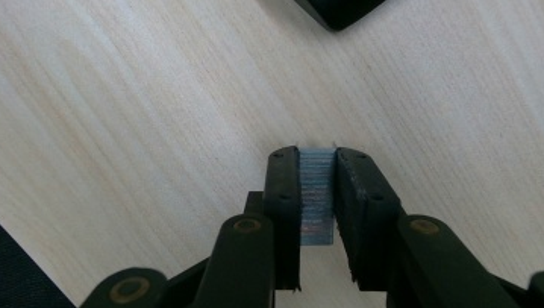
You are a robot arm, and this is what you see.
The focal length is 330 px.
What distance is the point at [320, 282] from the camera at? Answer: approx. 5.2 inches
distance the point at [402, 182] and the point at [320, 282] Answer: approx. 2.0 inches
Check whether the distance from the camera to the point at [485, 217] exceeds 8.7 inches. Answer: no
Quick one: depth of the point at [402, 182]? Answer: approx. 4.8 inches
